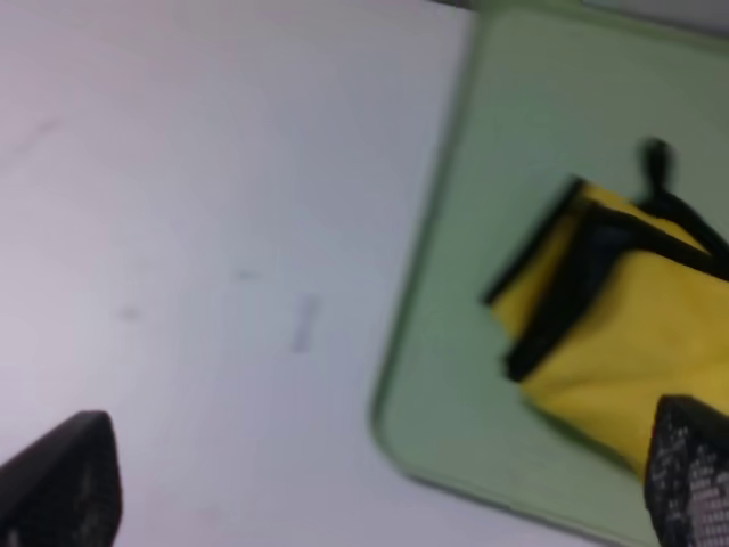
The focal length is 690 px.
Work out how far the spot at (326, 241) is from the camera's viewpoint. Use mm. About 437 mm
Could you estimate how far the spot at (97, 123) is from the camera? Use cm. About 46.3 cm
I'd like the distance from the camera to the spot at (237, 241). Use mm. About 435 mm
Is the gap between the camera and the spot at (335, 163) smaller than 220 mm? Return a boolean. False
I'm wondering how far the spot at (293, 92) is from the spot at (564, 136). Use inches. About 7.3 in
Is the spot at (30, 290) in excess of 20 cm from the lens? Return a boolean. True
